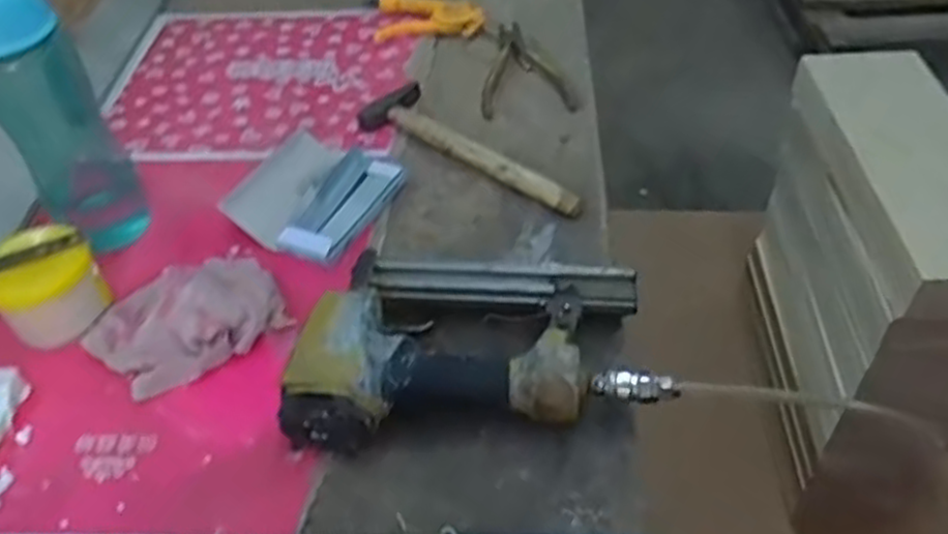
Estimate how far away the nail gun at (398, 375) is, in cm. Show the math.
Edges: (283, 435), (671, 377)
True span across the line of sight ≈ 27.5 cm
Span in pixels = √((671 − 283)² + (435 − 377)²) = 392 px
Focal length ≈ 800 px
Distance = focal length × true span / span in pixels = 800 × 27.5 / 392 = 56.1 cm
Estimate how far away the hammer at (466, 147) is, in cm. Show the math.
Edges: (362, 108), (581, 201)
True span across the line of sight ≈ 22.0 cm
Span in pixels = √((581 − 362)² + (201 − 108)²) = 238 px
Distance = focal length × true span / span in pixels = 800 × 22.0 / 238 = 73.9 cm
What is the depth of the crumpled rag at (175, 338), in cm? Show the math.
Edges: (101, 362), (270, 272)
True span across the line of sight ≈ 14.7 cm
Span in pixels = √((270 − 101)² + (362 − 272)²) = 191 px
Distance = focal length × true span / span in pixels = 800 × 14.7 / 191 = 61.6 cm
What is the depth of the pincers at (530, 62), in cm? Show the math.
Edges: (481, 100), (580, 101)
True span across the line of sight ≈ 10.2 cm
Span in pixels = √((580 − 481)² + (101 − 100)²) = 99 px
Distance = focal length × true span / span in pixels = 800 × 10.2 / 99 = 82.4 cm
